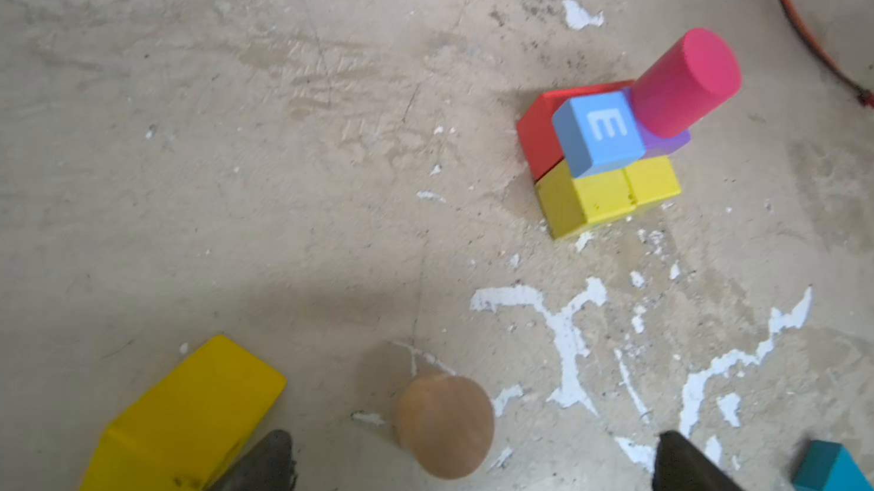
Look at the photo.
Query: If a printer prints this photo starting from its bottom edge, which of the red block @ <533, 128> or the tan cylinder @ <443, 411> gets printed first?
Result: The tan cylinder
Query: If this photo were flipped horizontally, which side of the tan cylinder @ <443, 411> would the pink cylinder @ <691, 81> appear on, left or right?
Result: Left
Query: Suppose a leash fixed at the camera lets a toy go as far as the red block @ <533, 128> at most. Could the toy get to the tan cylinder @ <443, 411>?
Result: Yes
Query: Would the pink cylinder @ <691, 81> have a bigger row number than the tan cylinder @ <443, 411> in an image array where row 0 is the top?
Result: No
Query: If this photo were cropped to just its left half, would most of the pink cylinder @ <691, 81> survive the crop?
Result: No
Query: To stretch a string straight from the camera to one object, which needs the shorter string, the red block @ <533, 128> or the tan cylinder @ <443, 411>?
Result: The tan cylinder
